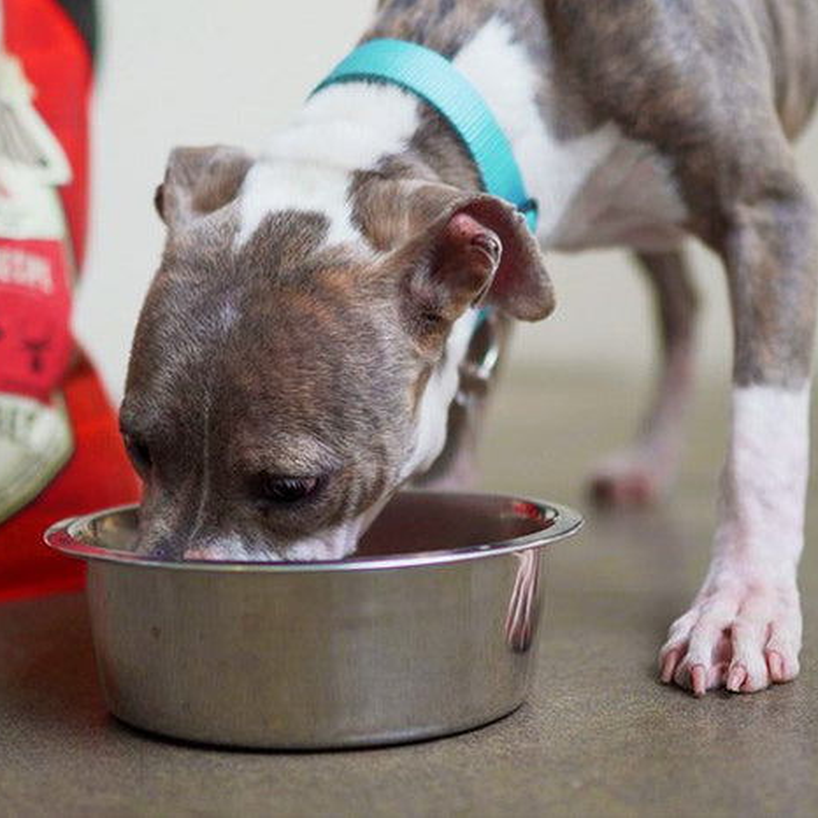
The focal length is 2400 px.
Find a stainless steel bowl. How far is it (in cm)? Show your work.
Location: (325, 627)
Endpoints: (97, 650), (541, 608)
Size in pixels = √((541 - 97)² + (650 - 608)²) = 446 px
True size ≈ 16.8 cm
Depth = focal length × true size / size in pixels = 2400 × 16.8 / 446 = 90.4 cm
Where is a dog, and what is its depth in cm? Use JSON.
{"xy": [538, 143], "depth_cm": 106.9}
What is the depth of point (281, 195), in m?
0.978
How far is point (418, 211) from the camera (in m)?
0.964
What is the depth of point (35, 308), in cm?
116.6
